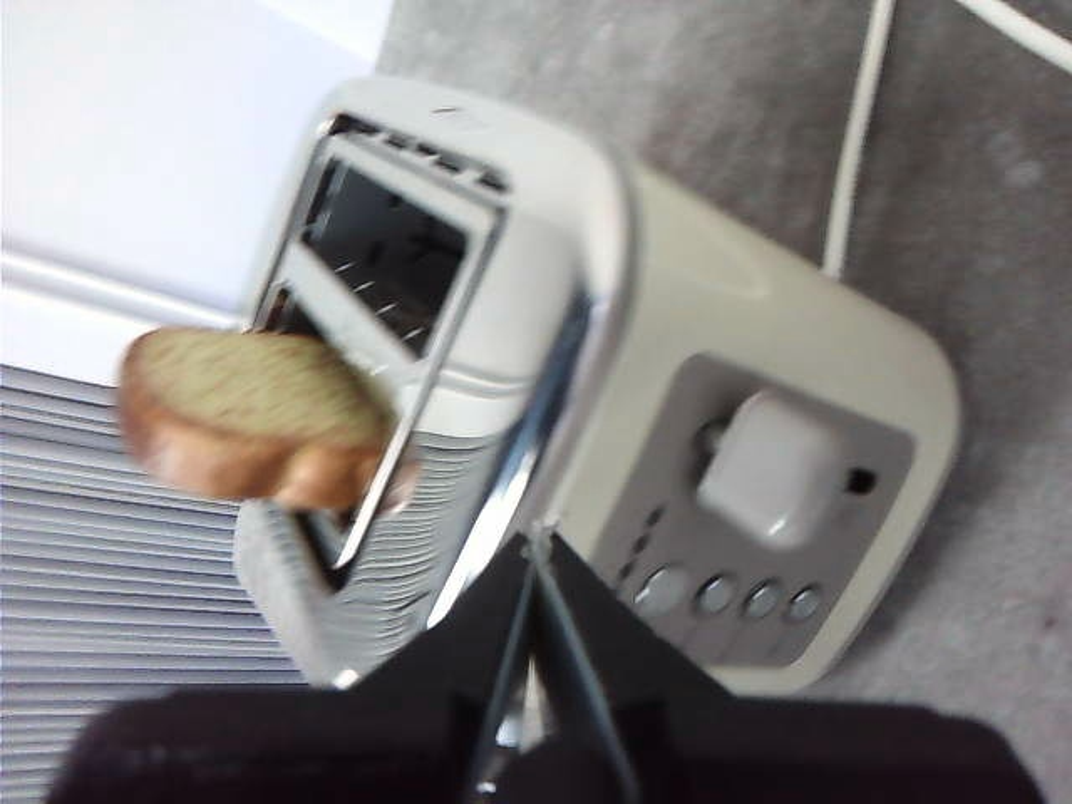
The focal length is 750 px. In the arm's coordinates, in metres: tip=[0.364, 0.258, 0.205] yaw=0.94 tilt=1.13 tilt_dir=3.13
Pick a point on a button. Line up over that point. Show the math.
Button: pixel (771, 471)
Spot straight below the gripper: (997, 651)
Offset right in the picture ~ 0.015 m (measured parallel to the ground, though from here the point appears left of the landing spot)
Offset up in the picture ~ 0.022 m
Picture right, in the arm's axes = (cos(yaw), sin(yaw)) = (cos(0.94), sin(0.94)) = (0.590, 0.808)
Picture up, in the arm's axes = (-sin(yaw), cos(yaw)) = (-0.808, 0.590)
Move = offset right * picture right + offset up * picture up = 0.015 * (0.590, 0.808) + 0.022 * (-0.808, 0.590) = (-0.009, 0.025) m
New position = tip + move = (0.364, 0.258) + (-0.009, 0.025) = (0.355, 0.283) m
Distance to move = sqrt((-0.009)**2 + 0.025**2) = 0.027 m
Lined up before the move (within 0.02 m)? 0.027 >= 0.02, so no
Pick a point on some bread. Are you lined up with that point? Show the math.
Bread: pixel (253, 412)
Spot straight below the gripper: (997, 651)
Offset right in the picture ~ -0.108 m
Offset up in the picture ~ 0.057 m
Picture right, in the arm's axes = (cos(yaw), sin(yaw)) = (cos(0.94), sin(0.94)) = (0.590, 0.808)
Picture up, in the arm's axes = (-sin(yaw), cos(yaw)) = (-0.808, 0.590)
Move = offset right * picture right + offset up * picture up = -0.108 * (0.590, 0.808) + 0.057 * (-0.808, 0.590) = (-0.110, -0.054) m
New position = tip + move = (0.364, 0.258) + (-0.110, -0.054) = (0.254, 0.204) m
Distance to move = sqrt((-0.110)**2 + (-0.054)**2) = 0.123 m
Lined up (within 0.02 m)? 0.123 >= 0.02, so no
